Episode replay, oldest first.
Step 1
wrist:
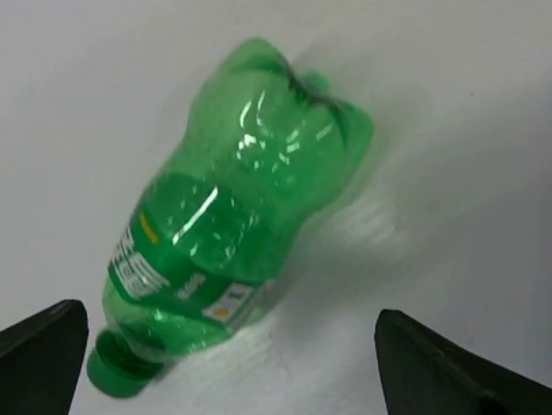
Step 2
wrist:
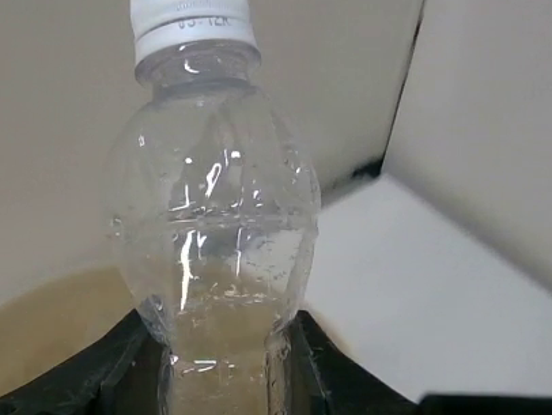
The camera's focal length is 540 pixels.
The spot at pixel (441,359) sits 546mm from the camera.
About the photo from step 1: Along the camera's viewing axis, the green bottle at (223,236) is 175mm out.
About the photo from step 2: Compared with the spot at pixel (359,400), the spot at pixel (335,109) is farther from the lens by 571mm.
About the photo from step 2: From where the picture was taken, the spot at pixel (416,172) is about 754mm away.
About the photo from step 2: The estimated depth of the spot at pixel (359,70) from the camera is 636mm.
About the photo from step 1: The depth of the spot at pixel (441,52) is 215mm.
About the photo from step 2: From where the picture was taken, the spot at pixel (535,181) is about 615mm away.
